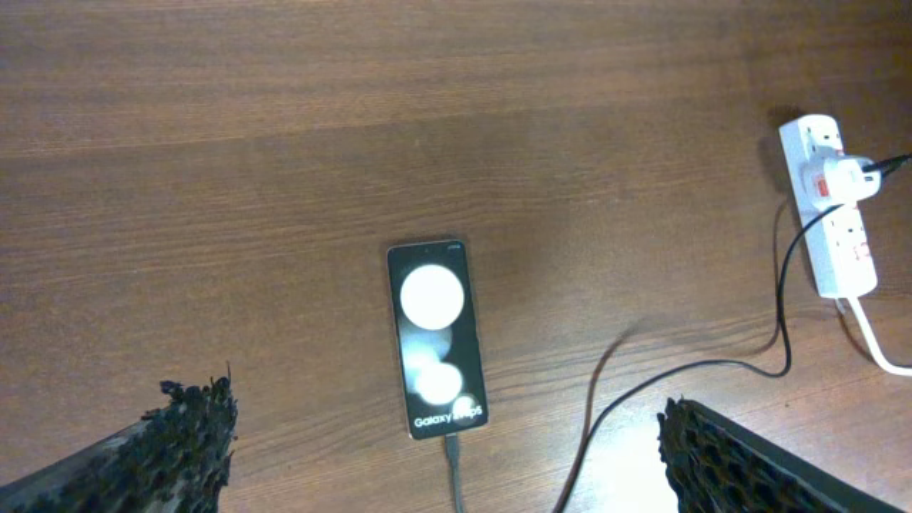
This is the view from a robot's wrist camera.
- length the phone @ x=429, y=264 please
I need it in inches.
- 6.5 inches
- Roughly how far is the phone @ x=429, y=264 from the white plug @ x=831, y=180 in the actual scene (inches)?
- 16.9 inches
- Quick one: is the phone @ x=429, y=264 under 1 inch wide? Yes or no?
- no
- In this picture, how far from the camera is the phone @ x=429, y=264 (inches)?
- 16.0 inches
